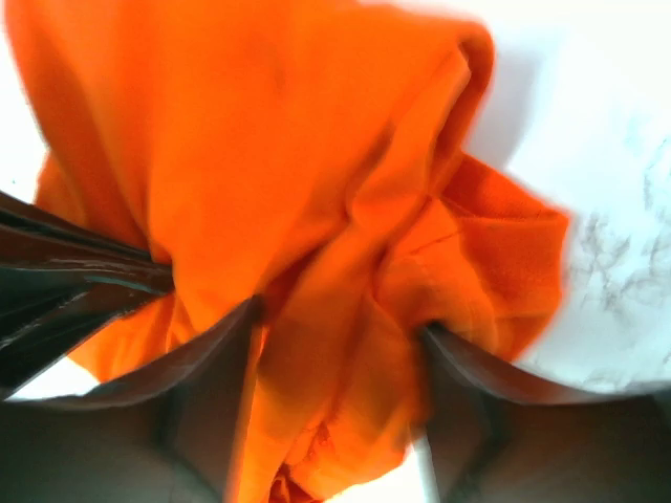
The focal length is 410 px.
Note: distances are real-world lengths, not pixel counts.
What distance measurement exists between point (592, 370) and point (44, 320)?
18.3 cm

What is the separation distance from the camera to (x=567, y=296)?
0.423 ft

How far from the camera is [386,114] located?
0.12 m

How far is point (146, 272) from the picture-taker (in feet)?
0.53

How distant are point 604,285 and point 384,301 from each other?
0.07 m

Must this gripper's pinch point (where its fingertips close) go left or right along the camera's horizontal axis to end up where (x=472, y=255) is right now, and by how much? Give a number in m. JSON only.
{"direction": "right", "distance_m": 0.044}

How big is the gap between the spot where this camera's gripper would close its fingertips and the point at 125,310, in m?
0.08

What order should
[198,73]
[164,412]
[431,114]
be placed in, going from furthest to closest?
[198,73], [431,114], [164,412]

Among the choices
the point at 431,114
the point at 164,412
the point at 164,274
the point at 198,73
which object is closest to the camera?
the point at 164,412

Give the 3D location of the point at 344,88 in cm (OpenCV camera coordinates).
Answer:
(0.3, -4.8, 12.0)

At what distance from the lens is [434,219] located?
0.408 feet

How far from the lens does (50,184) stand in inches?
6.37

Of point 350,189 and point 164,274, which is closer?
point 350,189

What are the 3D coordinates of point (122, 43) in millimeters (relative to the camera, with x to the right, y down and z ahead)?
(-71, -70, 136)

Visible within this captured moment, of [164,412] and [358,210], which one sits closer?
[164,412]

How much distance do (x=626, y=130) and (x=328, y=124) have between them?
0.282 feet

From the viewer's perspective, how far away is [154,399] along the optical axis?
64 mm

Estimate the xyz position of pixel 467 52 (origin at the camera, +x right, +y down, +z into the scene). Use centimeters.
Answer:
(3.8, -5.6, 11.5)

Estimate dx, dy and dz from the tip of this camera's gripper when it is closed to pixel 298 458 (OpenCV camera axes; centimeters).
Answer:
(-1.1, 5.5, 0.1)

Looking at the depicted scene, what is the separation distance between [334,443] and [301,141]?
0.10 metres

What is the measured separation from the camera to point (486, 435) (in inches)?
2.51

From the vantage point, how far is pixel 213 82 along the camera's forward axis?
135 mm

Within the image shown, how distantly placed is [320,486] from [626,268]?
13.2 centimetres

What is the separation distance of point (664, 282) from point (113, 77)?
0.616ft

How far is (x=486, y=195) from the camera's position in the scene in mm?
128

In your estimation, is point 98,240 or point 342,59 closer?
point 342,59

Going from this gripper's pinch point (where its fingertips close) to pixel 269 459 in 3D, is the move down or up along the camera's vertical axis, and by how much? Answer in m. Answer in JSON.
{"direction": "down", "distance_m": 0.050}
